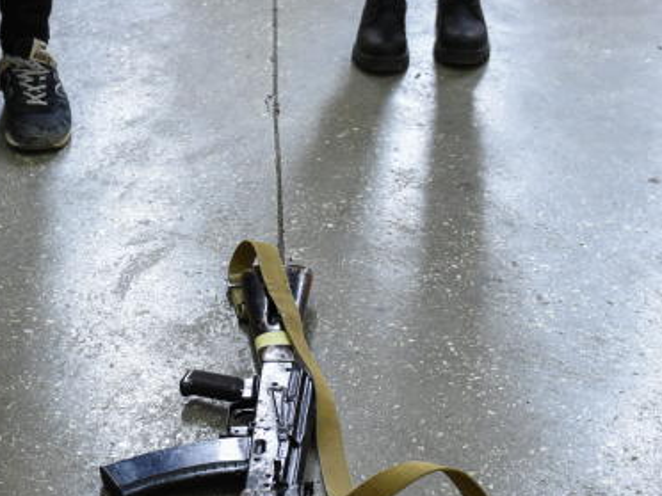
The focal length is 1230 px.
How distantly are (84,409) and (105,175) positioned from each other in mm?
744

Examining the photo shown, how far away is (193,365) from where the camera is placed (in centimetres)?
207

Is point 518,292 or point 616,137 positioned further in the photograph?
point 616,137

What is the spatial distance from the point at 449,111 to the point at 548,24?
546 millimetres

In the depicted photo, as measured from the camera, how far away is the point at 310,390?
1901 mm

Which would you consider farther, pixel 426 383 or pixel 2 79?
pixel 2 79

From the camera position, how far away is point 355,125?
9.18 ft

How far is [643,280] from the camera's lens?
236 centimetres

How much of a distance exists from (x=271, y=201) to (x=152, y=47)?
76 centimetres

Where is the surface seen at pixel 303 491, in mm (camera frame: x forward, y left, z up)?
(1708, 39, -343)

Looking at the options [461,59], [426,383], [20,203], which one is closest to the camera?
[426,383]

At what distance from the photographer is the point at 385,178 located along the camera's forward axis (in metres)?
2.62

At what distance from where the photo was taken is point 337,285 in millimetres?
2296

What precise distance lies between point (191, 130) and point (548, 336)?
979mm

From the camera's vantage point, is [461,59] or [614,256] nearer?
[614,256]

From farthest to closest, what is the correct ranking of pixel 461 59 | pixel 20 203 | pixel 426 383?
pixel 461 59, pixel 20 203, pixel 426 383

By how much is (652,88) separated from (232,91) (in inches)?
38.8

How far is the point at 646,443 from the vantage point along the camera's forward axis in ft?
6.53

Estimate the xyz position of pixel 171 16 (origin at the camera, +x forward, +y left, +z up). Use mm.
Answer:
(3224, 418, 600)

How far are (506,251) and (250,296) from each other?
0.56 m

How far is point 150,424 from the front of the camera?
1.95 metres

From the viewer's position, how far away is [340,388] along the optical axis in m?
2.05

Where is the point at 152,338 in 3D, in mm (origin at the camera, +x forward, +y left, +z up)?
(2131, 314, -159)
